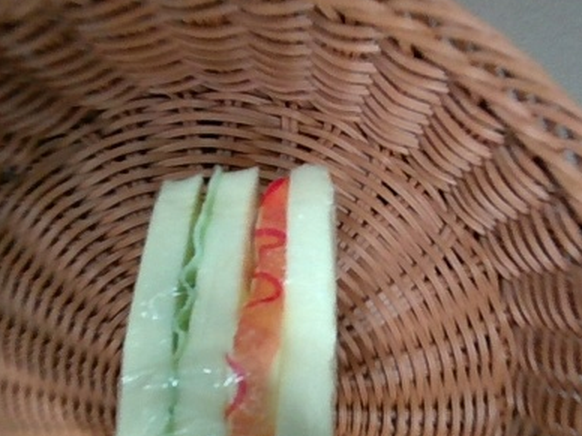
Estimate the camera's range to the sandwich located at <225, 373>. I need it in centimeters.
13
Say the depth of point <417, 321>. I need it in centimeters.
20
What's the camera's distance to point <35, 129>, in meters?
0.19
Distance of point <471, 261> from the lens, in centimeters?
20
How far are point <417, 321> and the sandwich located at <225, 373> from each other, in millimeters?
95
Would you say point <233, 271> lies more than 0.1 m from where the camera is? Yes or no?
Yes.
